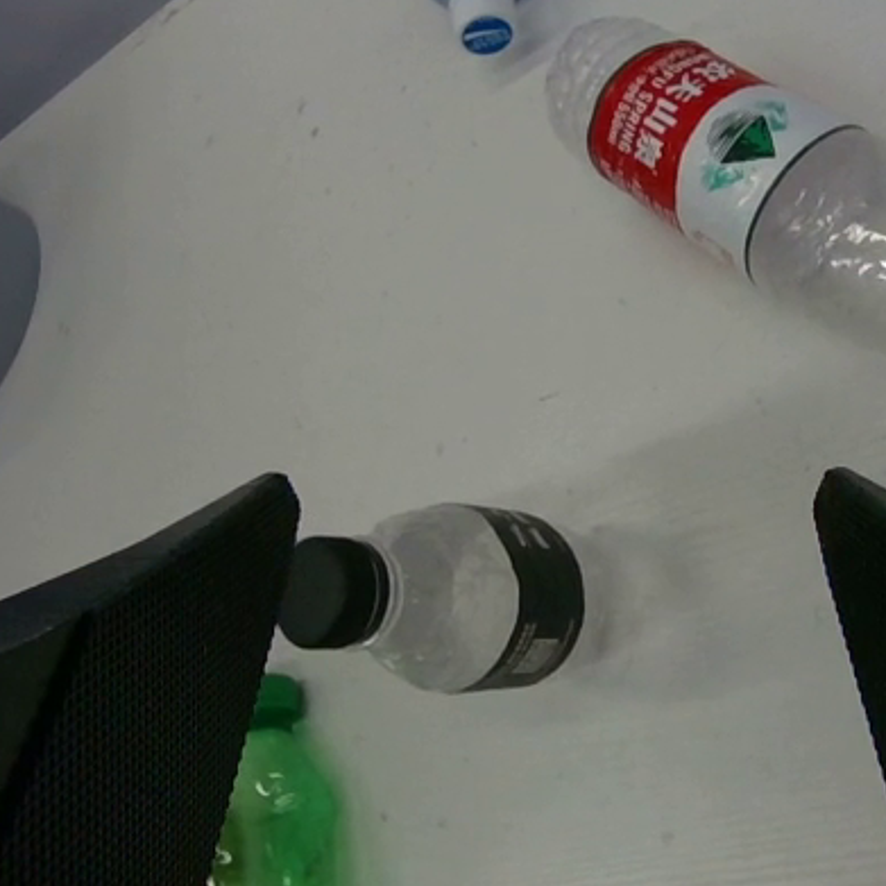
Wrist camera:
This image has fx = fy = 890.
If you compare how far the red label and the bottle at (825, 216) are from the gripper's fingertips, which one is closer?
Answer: The bottle
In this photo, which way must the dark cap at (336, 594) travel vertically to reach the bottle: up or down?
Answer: Up
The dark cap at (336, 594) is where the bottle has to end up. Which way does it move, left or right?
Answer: Left
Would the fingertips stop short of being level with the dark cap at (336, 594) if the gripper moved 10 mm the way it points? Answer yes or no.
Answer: Yes
